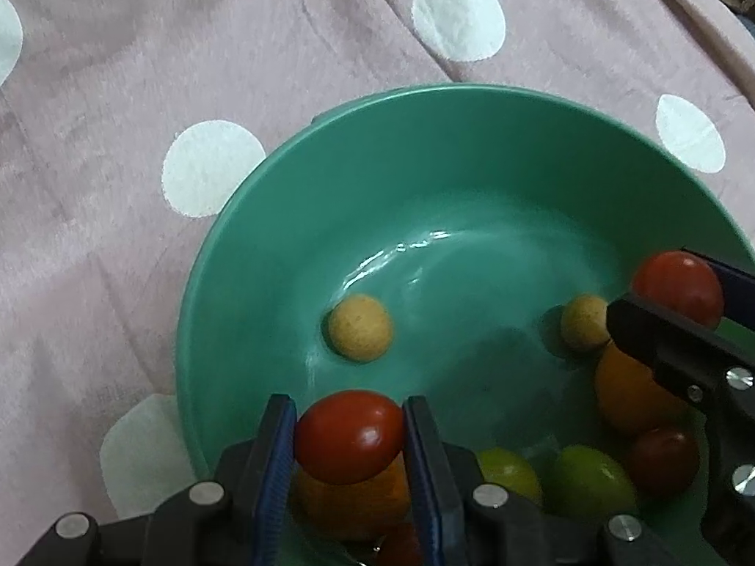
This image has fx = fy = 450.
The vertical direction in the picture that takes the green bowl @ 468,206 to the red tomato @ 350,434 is down.
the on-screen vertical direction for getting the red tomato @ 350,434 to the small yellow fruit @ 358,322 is up
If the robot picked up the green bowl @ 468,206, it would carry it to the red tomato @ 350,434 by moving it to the left in the frame.
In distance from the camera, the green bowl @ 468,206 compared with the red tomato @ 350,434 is farther.
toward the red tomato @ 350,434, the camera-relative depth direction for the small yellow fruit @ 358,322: closer
